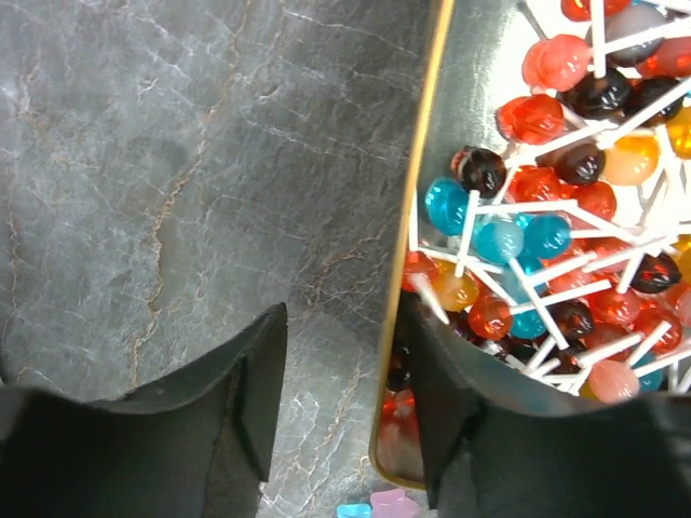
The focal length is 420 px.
the point at 417,284 camera range	13 centimeters.
measured distance the point at 517,70 to the point at 663,457	12 centimeters.
the point at 68,384 depth value	19 centimeters.
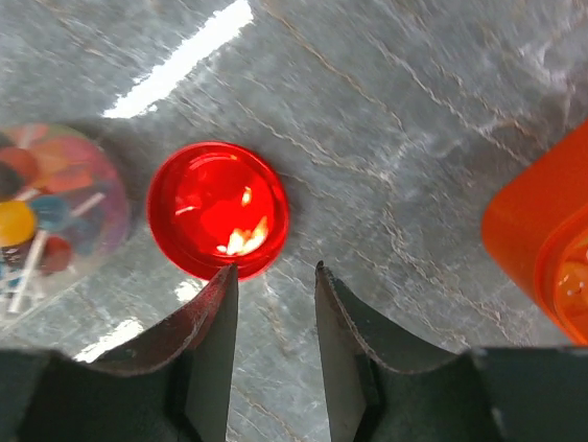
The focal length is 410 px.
the point at 4,94 camera range	19 centimeters.
measured distance the point at 422,169 to the point at 143,67	13 centimeters.
the point at 86,268 depth value	18 centimeters.
